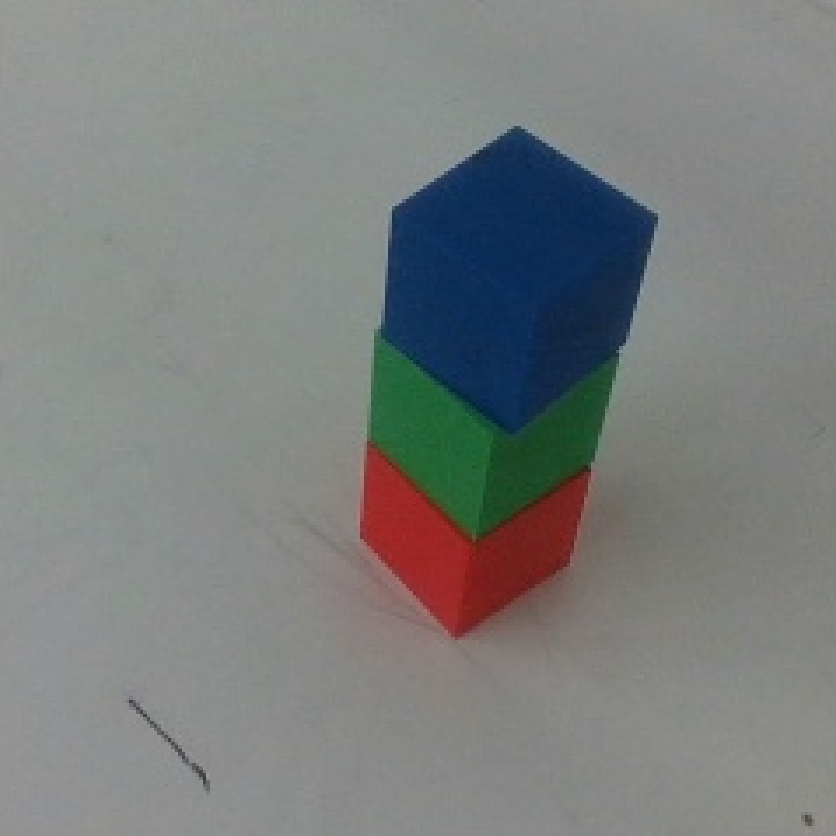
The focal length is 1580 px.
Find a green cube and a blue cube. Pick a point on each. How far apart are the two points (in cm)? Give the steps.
Green cube: at (480, 466), depth ~ 44.4 cm
Blue cube: at (519, 239), depth ~ 41.0 cm
Gap across the image ~ 6.1 cm
Depth gap = 44.4 - 41.0 = 3.4 cm
Distance = sqrt(gap across the image**2 + depth gap**2) = sqrt(6.1**2 + 3.4**2) = 7.0 cm
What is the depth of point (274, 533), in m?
0.518
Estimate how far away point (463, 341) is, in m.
0.428
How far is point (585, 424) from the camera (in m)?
0.461
